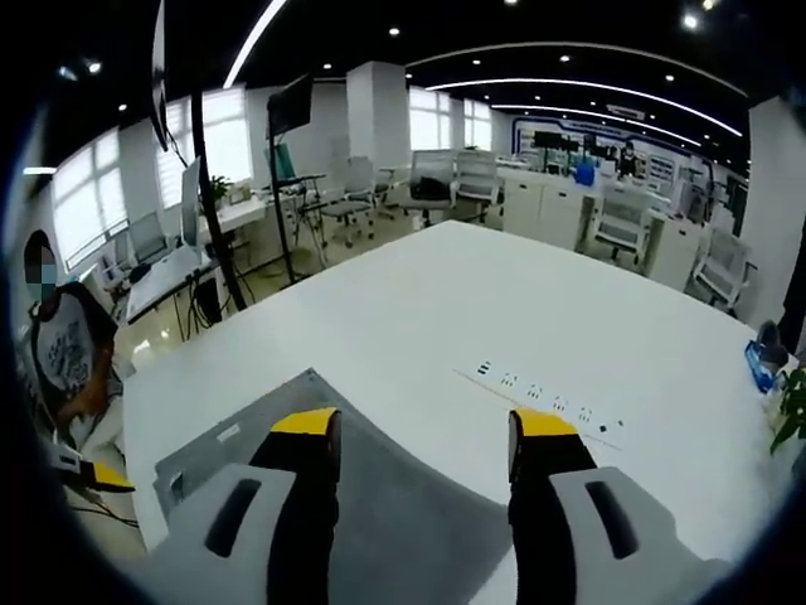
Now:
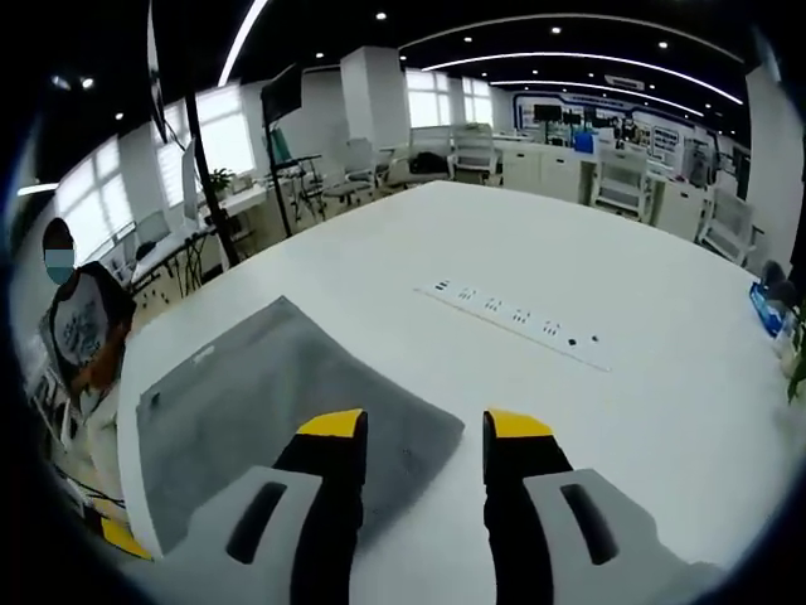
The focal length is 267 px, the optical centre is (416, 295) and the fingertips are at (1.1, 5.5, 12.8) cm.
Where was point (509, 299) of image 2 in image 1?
[523, 373]
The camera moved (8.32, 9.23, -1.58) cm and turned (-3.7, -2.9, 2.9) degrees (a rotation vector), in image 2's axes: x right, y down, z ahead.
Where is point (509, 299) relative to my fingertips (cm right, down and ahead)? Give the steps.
Match in image 1: (523, 373)
Lens distortion: too large to triangulate
Depth ~ 35.7 cm
Right of the camera ~ 12.9 cm
Down from the camera ~ 0.6 cm
Offset = (right, down, depth) - fingertips = (12.9, 0.6, 35.7) - (1.1, 5.5, 12.8) = (11.8, -4.9, 22.9) cm
Between the fingers? no
